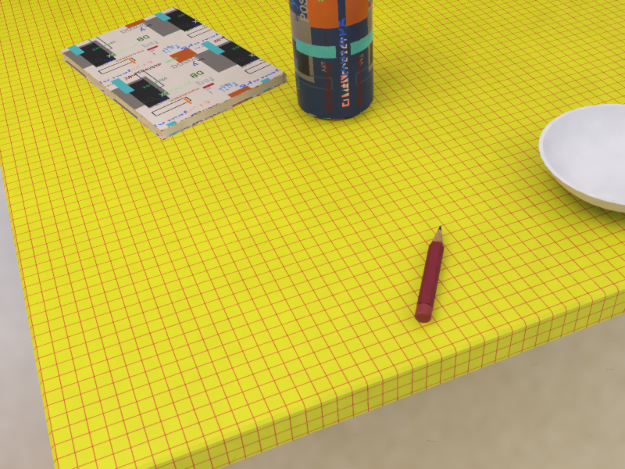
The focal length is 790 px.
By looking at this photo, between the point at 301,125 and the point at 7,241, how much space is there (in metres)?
1.222

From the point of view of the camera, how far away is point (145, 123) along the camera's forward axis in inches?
27.54

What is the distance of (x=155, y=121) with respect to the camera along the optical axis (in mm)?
685

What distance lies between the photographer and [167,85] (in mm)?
729

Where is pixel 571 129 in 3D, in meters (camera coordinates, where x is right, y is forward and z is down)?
(0.204, 0.622, -0.083)

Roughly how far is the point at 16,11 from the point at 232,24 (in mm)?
259

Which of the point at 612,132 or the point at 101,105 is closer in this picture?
the point at 612,132

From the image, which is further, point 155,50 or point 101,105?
point 155,50

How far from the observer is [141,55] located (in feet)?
2.541

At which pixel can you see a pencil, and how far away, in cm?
[430,279], 52.1 cm

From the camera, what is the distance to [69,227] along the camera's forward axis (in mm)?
601

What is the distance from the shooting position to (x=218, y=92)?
2.342 ft

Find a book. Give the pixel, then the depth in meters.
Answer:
(172,70), 0.749 meters

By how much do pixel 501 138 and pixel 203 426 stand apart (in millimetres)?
348

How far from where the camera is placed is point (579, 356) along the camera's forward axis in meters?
1.382

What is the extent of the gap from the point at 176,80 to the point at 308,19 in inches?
6.69

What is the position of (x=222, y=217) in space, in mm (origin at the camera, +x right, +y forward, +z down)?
(-68, 598, -13)

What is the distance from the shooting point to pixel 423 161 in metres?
0.634

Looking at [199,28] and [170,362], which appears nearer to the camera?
[170,362]
